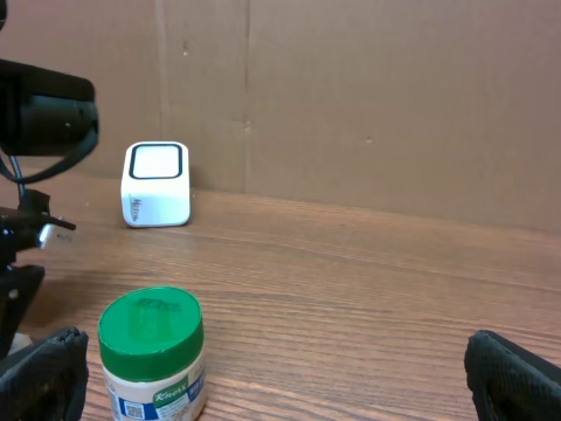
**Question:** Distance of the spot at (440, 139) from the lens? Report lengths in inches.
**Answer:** 22.2

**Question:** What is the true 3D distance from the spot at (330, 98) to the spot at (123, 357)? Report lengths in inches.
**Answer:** 18.2

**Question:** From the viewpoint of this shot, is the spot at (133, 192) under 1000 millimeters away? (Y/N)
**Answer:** Y

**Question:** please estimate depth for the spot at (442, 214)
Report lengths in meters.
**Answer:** 0.609

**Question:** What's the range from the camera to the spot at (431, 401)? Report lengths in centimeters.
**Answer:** 30.0

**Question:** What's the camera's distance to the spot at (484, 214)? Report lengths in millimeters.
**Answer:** 595

